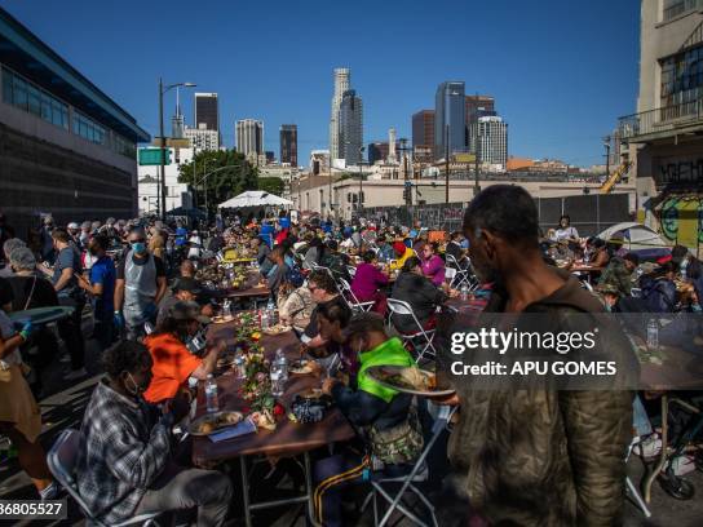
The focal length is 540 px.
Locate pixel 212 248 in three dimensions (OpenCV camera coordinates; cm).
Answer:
(-464, -50, 1827)

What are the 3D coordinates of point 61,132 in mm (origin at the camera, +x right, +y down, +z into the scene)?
(-15804, -7149, 29966)

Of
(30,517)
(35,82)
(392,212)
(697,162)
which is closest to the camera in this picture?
(30,517)

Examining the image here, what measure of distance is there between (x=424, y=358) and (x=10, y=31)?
70.3 feet

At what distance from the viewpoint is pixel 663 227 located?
904 inches

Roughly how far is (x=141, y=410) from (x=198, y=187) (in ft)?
227

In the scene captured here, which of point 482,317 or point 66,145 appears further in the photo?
point 66,145

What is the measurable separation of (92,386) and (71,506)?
9.97ft

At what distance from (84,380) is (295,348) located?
347cm

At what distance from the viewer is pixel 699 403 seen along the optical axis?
437 cm

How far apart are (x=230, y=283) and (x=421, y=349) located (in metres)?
4.66

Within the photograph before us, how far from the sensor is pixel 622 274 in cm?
655

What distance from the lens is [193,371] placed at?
4297mm

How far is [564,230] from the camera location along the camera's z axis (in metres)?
16.1

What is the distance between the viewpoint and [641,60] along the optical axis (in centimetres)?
2353

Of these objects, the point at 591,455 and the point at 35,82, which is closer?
the point at 591,455

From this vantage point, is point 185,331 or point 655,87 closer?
point 185,331

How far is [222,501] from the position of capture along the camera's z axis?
3293mm

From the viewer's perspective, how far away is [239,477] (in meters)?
4.55

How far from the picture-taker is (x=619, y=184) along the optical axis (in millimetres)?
69623

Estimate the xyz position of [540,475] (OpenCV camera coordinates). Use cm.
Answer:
(54, 60, 153)

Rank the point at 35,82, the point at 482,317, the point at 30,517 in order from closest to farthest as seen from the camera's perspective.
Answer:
the point at 482,317 < the point at 30,517 < the point at 35,82

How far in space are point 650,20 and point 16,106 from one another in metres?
27.2
